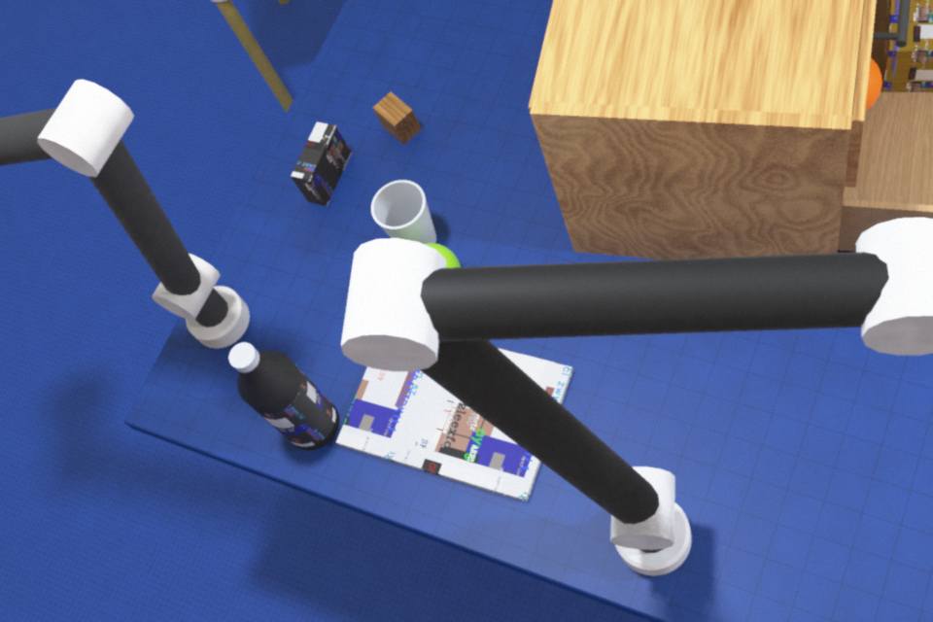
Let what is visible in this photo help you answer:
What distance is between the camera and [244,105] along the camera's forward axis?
2.584 m

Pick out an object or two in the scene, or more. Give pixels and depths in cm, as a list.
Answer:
- block (397, 118): 153.7 cm
- cup (401, 210): 147.6 cm

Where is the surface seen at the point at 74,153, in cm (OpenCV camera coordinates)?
(-34.6, -13.9, 100.3)

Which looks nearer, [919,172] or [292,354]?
[919,172]

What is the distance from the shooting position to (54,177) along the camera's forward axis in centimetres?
262.7

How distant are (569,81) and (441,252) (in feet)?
1.032

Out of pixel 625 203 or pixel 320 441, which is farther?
pixel 320 441

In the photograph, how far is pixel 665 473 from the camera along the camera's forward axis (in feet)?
3.746

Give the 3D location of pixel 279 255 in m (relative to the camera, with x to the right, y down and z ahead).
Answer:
(-0.254, -0.076, 1.542)

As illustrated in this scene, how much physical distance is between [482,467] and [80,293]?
4.719ft

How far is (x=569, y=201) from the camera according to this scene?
132.3 cm

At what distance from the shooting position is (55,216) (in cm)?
257.5

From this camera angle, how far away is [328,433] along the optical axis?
1.390 metres

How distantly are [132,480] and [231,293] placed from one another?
2.941 ft

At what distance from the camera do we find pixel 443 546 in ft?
6.658

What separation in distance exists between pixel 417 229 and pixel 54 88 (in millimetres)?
1680

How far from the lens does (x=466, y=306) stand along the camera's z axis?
2.396 feet

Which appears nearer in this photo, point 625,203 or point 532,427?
point 532,427
